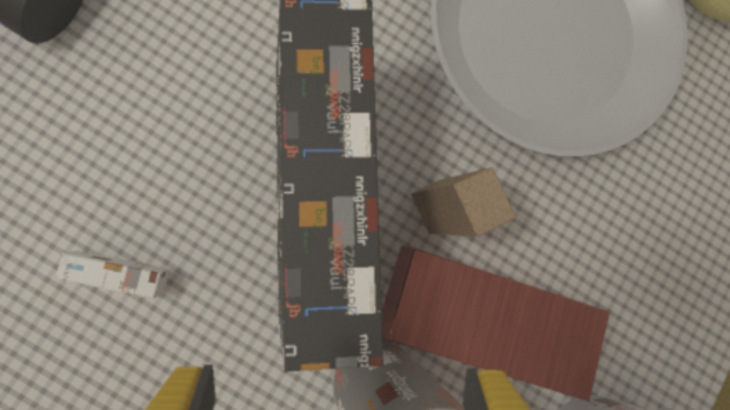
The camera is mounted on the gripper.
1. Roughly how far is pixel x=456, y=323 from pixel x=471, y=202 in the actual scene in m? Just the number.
0.086
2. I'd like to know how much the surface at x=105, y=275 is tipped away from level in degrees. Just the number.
0
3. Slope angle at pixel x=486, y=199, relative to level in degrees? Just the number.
0
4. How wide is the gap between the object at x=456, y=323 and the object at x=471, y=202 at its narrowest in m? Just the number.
0.013
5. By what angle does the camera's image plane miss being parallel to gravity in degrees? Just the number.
80
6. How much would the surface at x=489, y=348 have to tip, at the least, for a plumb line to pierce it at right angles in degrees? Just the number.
0
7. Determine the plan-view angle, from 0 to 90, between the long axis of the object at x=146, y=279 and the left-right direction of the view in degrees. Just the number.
12
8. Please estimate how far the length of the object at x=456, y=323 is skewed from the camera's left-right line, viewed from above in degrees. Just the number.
18
